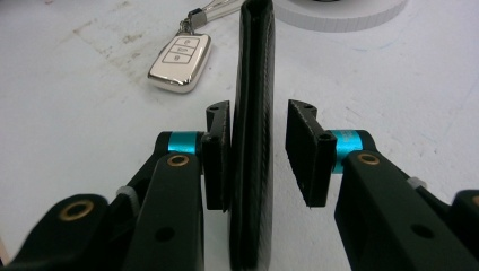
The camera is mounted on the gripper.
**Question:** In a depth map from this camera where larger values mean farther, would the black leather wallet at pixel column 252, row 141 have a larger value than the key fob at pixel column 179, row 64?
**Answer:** No

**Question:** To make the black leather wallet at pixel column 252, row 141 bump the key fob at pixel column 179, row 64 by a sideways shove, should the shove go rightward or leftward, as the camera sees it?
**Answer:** Leftward

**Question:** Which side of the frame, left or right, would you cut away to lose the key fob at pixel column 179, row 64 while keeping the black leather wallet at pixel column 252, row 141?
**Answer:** Left

